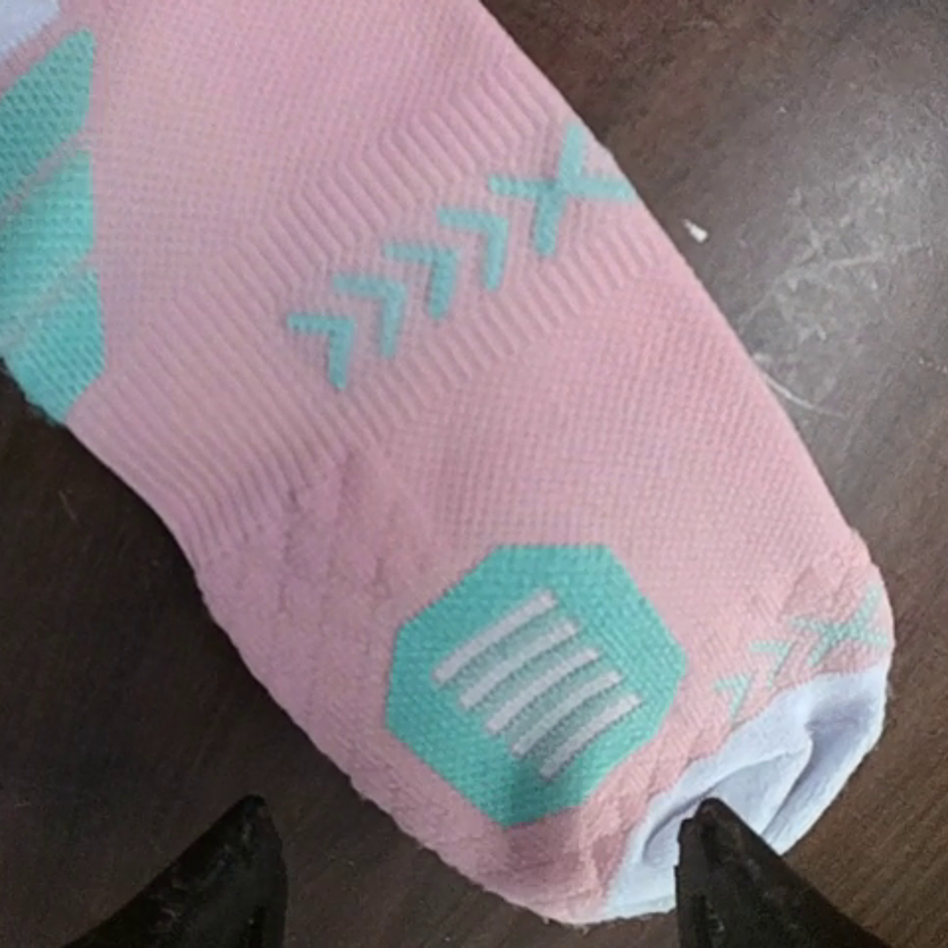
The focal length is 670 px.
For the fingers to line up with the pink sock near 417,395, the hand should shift 0.9 cm left.
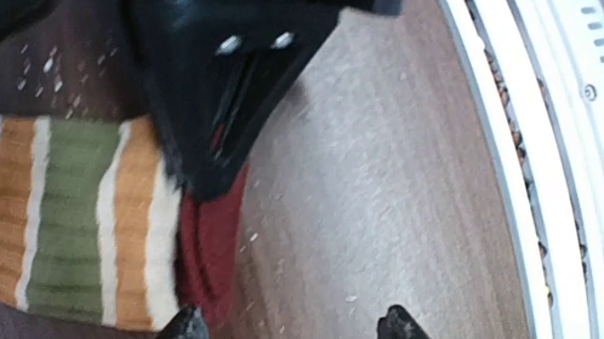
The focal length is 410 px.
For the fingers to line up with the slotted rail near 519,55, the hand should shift 12.0 cm right.
